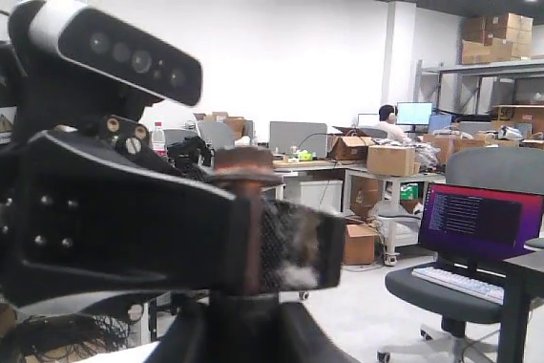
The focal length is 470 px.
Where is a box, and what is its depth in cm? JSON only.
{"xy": [393, 161], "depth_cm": 338.9}
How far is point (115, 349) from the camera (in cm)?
193.5
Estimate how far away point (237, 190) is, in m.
0.109
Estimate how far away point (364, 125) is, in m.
4.299
